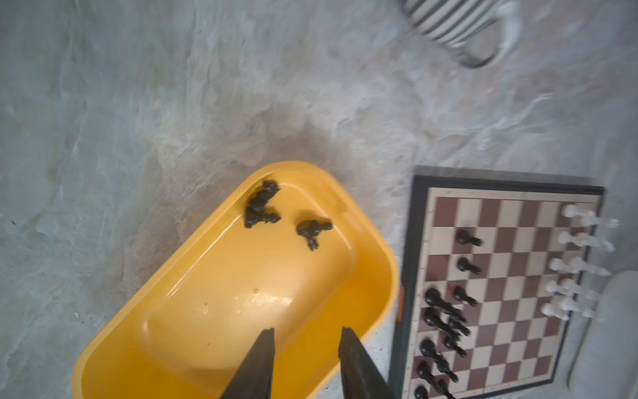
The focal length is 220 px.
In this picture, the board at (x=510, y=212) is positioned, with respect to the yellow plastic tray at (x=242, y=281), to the right.
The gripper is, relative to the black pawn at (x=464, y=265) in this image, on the left.
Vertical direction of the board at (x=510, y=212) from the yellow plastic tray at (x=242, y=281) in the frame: up
